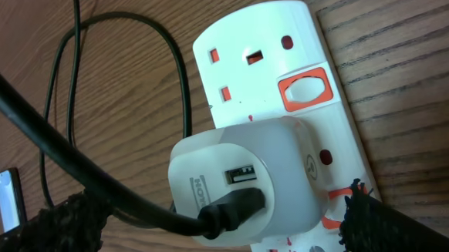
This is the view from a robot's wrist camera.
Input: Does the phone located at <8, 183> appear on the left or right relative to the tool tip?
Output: left
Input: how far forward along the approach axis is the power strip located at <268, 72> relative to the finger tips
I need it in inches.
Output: 1.8
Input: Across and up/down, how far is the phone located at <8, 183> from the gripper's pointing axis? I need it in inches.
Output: 12.9 left, 7.0 down
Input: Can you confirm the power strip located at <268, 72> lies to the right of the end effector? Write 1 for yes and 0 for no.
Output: 1
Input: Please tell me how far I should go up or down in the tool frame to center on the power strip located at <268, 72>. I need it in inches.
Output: 1.5 up
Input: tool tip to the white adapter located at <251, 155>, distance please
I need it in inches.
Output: 0.8
